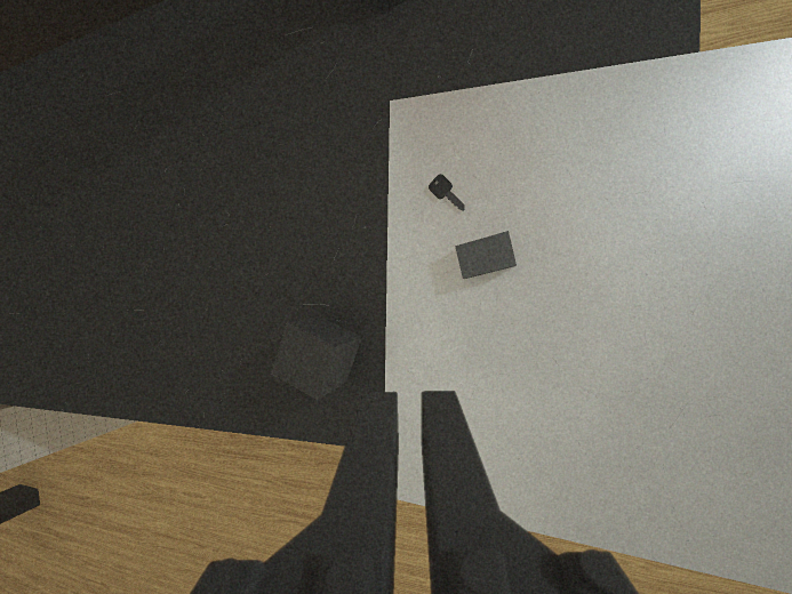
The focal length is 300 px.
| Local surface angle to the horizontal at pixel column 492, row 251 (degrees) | 0 |
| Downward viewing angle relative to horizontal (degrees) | 70 |
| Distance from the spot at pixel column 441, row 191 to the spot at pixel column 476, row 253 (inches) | 3 |
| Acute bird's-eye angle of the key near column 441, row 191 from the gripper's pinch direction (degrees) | 47 |
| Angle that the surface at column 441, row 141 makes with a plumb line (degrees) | 90 |
